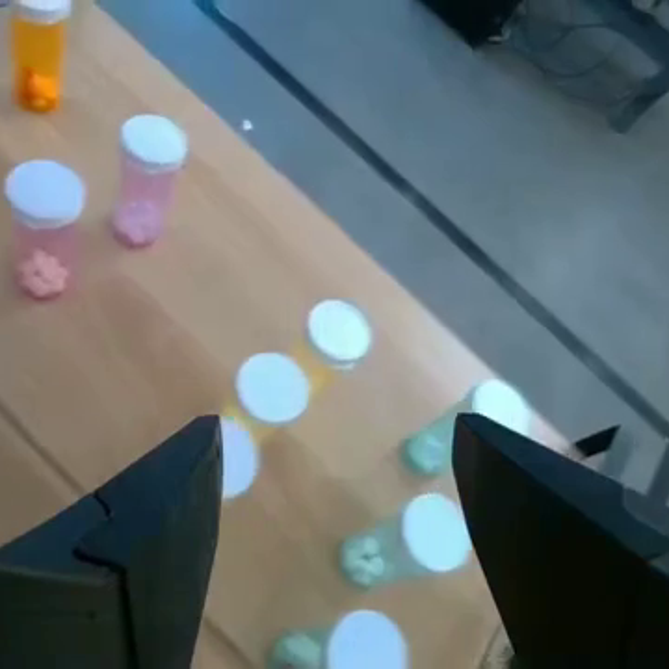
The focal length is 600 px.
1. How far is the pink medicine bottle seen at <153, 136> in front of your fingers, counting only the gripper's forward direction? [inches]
That'd be 6.4 inches.
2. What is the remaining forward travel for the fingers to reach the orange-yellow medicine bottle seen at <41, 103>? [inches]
Approximately 9.1 inches.
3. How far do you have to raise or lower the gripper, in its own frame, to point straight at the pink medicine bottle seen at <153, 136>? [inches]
In the tool frame, the vertical correction needed to align with the pink medicine bottle seen at <153, 136> is 1.8 inches up.
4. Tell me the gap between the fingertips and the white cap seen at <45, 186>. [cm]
Estimated at 16.4 centimeters.
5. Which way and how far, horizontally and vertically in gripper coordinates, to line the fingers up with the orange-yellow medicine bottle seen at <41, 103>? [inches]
It's 5.4 inches to the left and 2.3 inches up.
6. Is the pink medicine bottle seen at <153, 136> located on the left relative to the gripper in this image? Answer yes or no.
Yes
